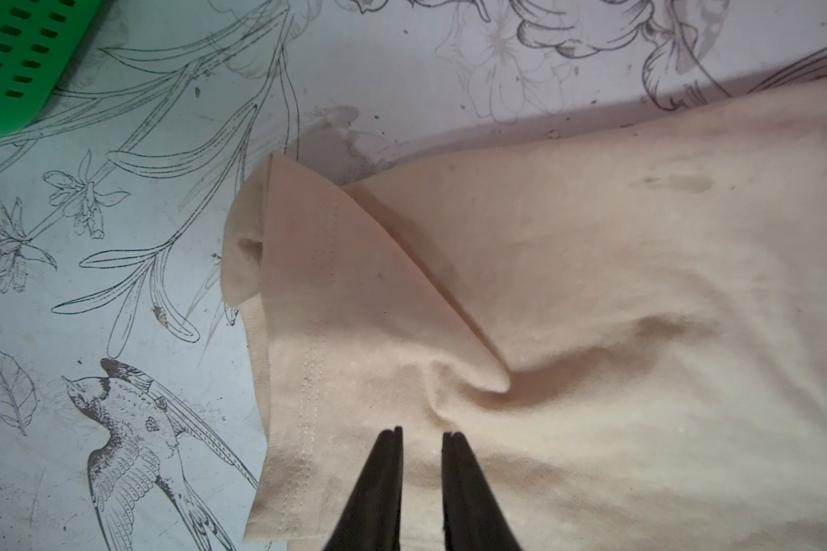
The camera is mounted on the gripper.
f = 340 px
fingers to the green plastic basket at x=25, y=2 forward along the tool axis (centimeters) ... 9.0
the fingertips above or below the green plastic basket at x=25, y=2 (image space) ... below
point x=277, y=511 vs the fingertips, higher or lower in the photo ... lower
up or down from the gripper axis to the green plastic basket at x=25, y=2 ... up
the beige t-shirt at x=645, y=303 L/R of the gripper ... right
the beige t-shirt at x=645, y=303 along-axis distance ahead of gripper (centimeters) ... 4.4
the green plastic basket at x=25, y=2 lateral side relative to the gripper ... left
